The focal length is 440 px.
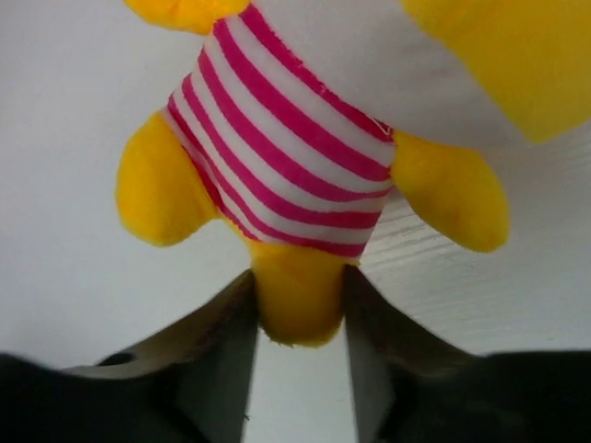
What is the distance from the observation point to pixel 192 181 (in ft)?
0.473

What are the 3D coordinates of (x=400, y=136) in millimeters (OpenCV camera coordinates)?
(29, -24, 119)

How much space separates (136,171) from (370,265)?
0.115 metres

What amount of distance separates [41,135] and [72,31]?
7.8 centimetres

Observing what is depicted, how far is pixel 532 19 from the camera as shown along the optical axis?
87 millimetres

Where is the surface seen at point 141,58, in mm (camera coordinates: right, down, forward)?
(-78, -83, 223)

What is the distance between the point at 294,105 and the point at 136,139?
0.060 meters

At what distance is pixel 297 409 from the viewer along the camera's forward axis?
27.3 cm

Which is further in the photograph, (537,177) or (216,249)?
(216,249)

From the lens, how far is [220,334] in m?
0.091

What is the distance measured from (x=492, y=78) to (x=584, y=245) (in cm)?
10.5

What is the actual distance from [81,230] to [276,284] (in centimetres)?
21.6

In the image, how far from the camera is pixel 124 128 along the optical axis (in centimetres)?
24.7

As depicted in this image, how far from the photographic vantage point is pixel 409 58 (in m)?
0.095

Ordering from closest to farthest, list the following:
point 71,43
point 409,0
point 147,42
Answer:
point 409,0 < point 147,42 < point 71,43

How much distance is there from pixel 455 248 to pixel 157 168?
125 millimetres

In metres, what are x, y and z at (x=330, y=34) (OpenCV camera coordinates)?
(0.008, -0.044, 0.101)

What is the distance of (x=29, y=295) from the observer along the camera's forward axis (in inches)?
14.57

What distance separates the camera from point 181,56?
0.211 metres

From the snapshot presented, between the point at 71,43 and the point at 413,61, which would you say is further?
the point at 71,43

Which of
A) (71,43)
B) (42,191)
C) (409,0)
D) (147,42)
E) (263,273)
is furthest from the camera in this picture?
(42,191)

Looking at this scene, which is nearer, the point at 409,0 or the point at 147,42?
the point at 409,0

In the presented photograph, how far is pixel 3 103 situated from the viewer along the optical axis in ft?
0.941
